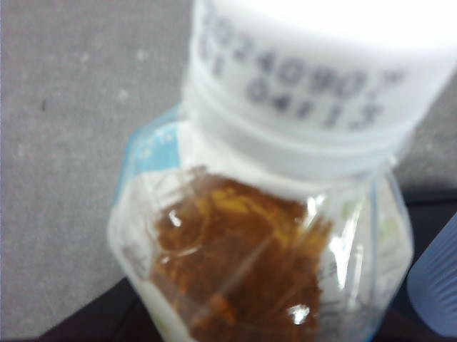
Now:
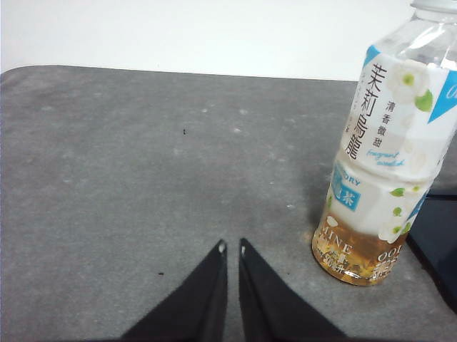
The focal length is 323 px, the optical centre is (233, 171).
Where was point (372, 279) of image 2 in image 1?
out of view
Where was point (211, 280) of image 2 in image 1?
on the gripper
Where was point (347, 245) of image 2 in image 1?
out of view
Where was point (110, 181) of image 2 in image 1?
out of view
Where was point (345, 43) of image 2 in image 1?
out of view
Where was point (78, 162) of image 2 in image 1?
out of view
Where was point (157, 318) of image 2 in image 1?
on the gripper
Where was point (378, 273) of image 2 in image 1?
out of view
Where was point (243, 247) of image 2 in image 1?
on the gripper
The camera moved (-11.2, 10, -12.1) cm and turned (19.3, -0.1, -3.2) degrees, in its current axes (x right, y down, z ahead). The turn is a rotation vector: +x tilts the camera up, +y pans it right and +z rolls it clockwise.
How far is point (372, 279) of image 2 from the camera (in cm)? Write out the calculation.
Same point in image 1: out of view, so can't triangulate
Estimated depth: about 25.1 cm
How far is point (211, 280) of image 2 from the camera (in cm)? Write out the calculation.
Same point in image 1: it moves with the camera, so can't triangulate
Estimated depth: about 8.9 cm
